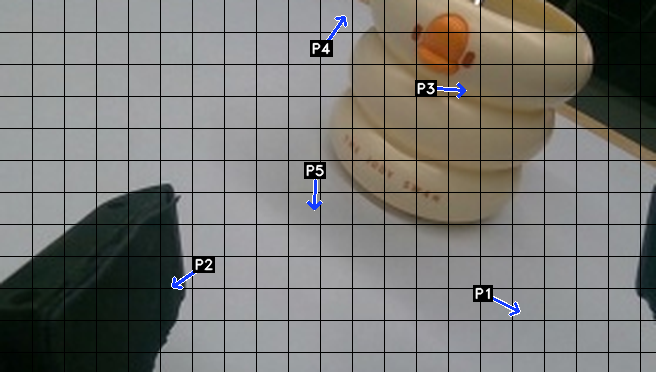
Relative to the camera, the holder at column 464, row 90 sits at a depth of 19.7 cm.
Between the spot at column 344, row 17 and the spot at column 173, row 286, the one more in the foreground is the spot at column 173, row 286.
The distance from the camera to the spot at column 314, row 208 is 23.0 cm.
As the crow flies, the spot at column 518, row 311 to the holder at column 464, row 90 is 9.8 cm.
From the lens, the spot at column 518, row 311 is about 21.5 cm away.
